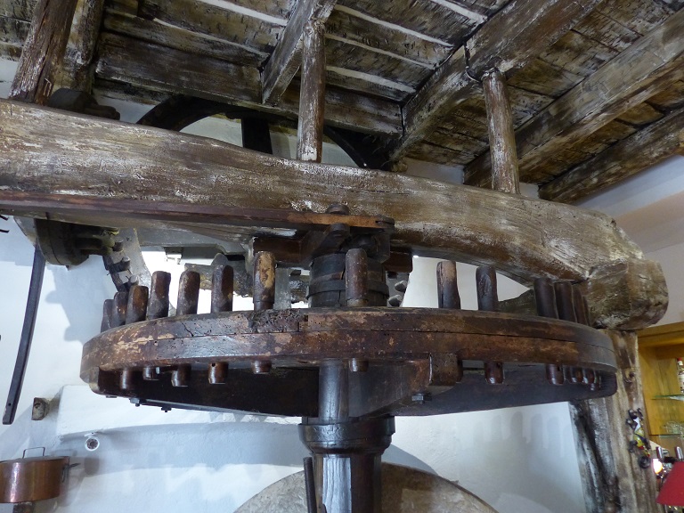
**Tell me which of the spot at (9, 18) and the spot at (109, 186) is more distant from the lens.
[A] the spot at (109, 186) [B] the spot at (9, 18)**
[B] the spot at (9, 18)

**Please compute the straight-line distance between the spot at (170, 40) and the wooden support post located at (613, 440).
[A] 0.8 feet [B] 3.3 feet [C] 1.6 feet [D] 6.9 feet**
[D] 6.9 feet

**The wooden support post located at (613, 440) is how far from the camera?
[A] 8.0 feet [B] 0.8 feet [C] 3.7 feet [D] 1.7 feet**
[A] 8.0 feet

